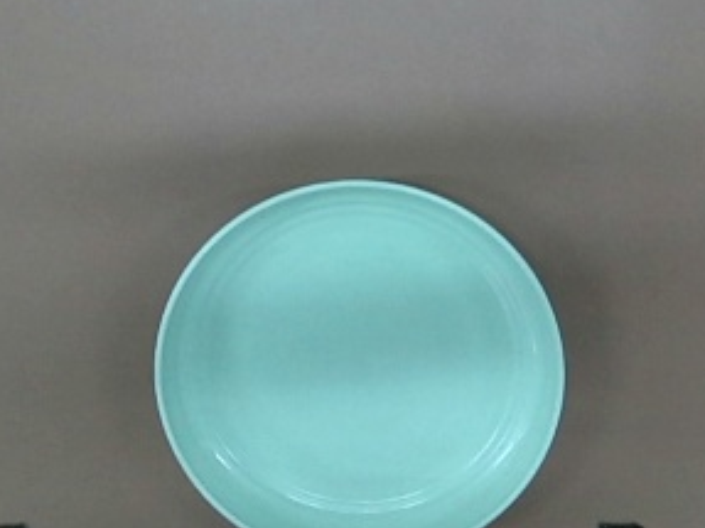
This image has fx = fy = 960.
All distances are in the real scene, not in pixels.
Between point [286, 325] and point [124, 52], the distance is 6 inches.
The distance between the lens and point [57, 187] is 19 inches.
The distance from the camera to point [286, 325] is 19 inches.
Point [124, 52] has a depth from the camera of 18 inches.
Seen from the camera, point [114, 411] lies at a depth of 20 inches.
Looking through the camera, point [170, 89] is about 18 inches away.
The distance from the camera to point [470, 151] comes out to 18 inches.
